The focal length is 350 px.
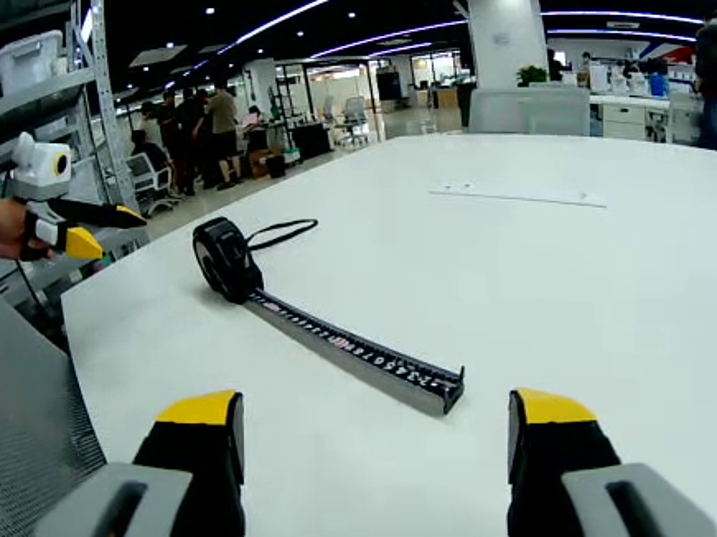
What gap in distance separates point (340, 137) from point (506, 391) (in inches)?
209.73

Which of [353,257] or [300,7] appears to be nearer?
[353,257]

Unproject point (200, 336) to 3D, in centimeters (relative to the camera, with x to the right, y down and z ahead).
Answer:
(-15.6, 7.1, 31.7)

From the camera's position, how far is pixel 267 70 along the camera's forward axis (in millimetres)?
5205

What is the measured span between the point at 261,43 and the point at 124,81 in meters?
2.604

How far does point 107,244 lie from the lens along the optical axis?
89.7 cm

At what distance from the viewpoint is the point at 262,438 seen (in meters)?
0.204

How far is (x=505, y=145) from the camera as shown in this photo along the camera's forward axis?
2.732 feet

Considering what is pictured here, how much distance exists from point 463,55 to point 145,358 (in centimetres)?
601.9

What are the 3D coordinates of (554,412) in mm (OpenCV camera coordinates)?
(77, 60, 115)

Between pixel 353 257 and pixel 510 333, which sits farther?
pixel 353 257

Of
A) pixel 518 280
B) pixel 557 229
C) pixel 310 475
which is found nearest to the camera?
pixel 310 475

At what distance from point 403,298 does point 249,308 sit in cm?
15.8

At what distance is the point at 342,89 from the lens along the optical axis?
5178 mm

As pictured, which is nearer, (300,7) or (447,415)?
(447,415)

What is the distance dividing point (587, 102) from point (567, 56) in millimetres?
5946

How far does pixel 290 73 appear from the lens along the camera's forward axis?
17.044 feet

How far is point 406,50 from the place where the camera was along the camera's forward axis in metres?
4.888

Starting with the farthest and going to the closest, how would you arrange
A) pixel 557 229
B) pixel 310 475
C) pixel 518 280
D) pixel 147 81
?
pixel 147 81
pixel 557 229
pixel 518 280
pixel 310 475

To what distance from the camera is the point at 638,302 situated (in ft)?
0.753

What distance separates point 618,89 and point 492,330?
533.6cm

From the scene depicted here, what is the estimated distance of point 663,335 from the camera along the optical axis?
19.0 centimetres

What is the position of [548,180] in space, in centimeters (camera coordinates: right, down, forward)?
(33.4, -14.9, 53.4)
